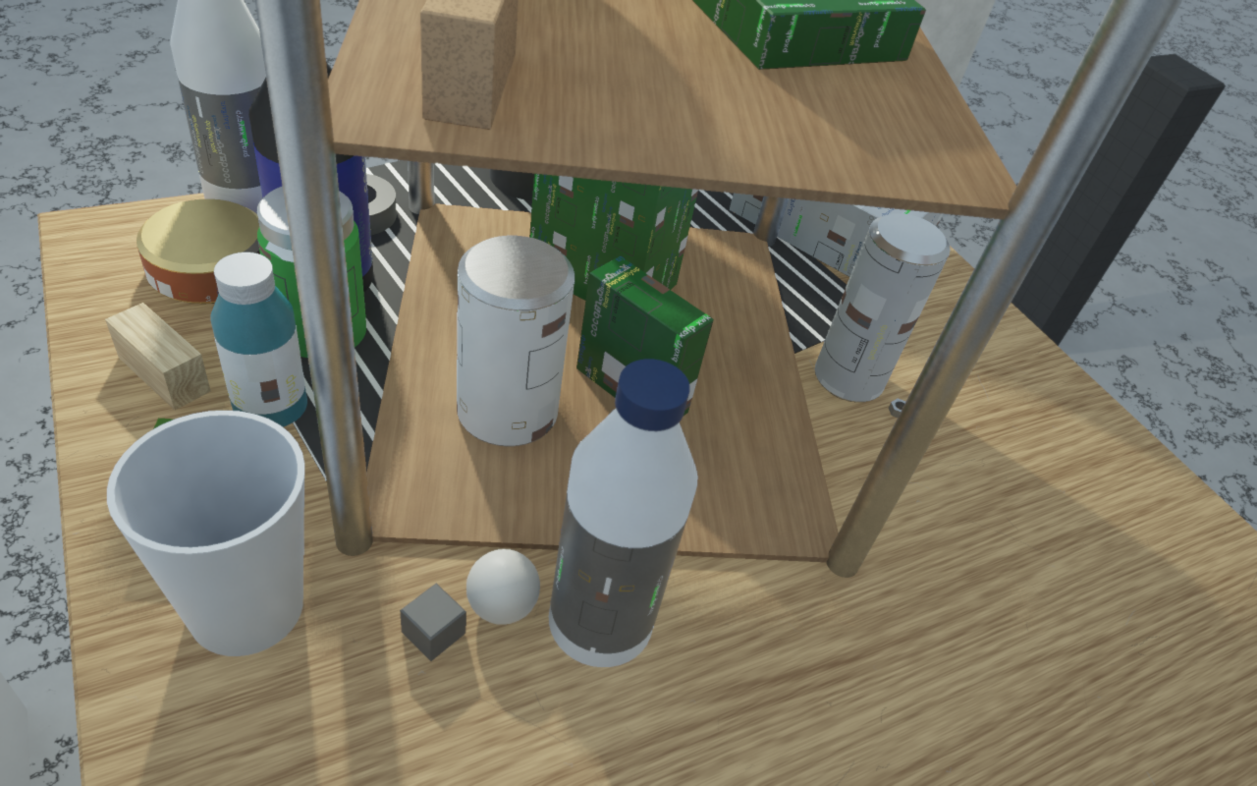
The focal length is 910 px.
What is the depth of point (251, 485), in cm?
46.5
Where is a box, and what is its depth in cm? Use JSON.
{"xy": [637, 326], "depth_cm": 57.3}
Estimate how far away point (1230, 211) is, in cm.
240.9
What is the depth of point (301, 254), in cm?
36.8
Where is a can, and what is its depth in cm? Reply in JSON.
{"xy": [512, 338], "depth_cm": 51.2}
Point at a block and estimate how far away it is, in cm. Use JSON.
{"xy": [158, 356], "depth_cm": 55.9}
